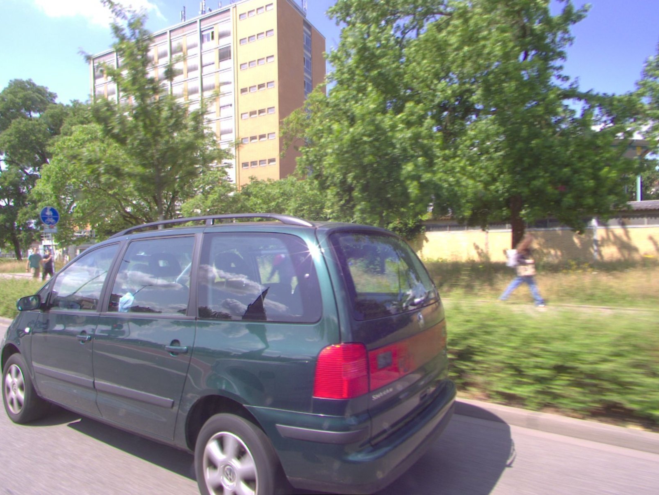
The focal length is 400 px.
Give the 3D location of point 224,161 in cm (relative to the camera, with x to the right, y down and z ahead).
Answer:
(-218, -171, 841)

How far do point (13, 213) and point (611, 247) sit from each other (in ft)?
171

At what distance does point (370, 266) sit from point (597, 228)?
2321 cm

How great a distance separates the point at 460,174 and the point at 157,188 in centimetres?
871

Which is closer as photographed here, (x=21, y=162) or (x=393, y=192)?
(x=393, y=192)

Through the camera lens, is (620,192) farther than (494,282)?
Yes

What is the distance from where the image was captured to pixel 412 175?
9.72 metres

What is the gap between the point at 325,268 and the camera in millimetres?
3229

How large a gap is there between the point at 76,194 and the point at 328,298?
18755mm

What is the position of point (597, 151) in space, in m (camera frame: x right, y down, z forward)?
(7.92, -2.72, 12.00)

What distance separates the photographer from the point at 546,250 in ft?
71.6

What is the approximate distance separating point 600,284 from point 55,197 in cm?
2006

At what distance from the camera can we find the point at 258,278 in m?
2.53

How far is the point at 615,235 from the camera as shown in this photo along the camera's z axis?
2046cm

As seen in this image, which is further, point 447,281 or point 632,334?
point 632,334

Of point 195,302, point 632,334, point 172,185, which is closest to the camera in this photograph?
point 195,302

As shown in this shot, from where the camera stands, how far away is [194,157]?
26.5ft

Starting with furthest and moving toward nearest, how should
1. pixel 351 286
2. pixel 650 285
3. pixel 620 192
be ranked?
pixel 620 192
pixel 650 285
pixel 351 286

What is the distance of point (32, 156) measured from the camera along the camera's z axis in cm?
4105

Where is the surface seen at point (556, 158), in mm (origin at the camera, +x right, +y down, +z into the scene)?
(6492, -2446, 11630)

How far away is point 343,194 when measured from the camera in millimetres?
12723

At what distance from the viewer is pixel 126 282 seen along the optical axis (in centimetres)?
282

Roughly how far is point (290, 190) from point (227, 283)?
58.4ft
